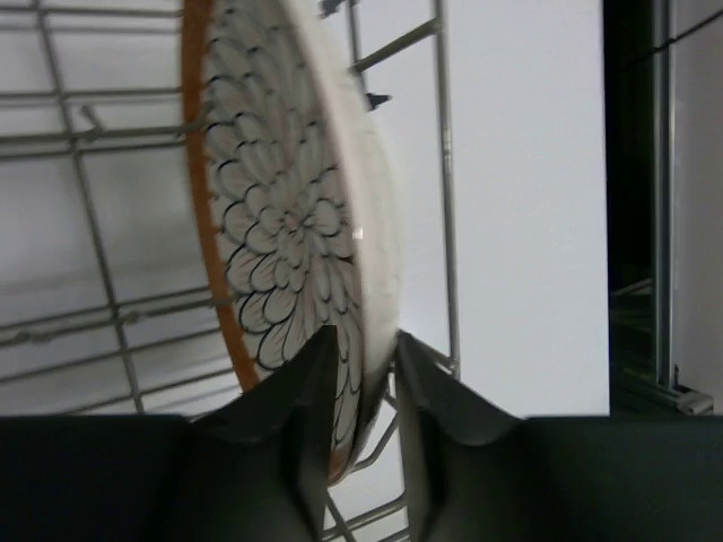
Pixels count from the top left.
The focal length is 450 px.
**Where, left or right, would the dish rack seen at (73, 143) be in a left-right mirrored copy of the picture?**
right

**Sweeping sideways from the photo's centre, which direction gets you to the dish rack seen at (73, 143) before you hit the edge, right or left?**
left

